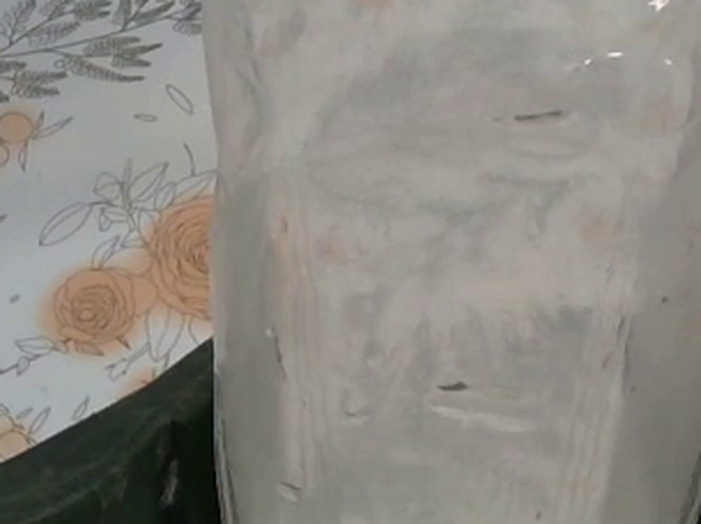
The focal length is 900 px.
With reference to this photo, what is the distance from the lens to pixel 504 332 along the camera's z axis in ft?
0.268

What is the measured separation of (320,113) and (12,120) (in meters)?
0.263

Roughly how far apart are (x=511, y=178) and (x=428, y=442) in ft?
0.087

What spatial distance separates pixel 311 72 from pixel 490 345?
0.030 meters

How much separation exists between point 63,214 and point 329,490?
0.253 meters

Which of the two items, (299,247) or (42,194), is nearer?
(299,247)

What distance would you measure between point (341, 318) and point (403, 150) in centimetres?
1.7

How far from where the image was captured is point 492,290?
8.1 cm

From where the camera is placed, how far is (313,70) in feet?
0.268

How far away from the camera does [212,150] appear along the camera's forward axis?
1.092ft

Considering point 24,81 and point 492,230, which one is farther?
point 24,81

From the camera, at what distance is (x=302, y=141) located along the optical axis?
0.083 metres

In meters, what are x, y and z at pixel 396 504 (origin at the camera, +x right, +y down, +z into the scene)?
(0.005, 0.024, 0.089)

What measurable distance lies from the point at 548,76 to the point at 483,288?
0.020 metres

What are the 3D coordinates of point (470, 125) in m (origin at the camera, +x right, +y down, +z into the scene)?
(0.010, -0.012, 0.078)

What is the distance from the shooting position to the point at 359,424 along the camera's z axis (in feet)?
0.287

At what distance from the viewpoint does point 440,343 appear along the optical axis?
0.083 metres

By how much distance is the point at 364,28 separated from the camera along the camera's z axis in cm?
7.9

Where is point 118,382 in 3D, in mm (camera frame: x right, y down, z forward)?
(-80, 42, 325)

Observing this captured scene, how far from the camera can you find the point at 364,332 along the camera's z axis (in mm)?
85
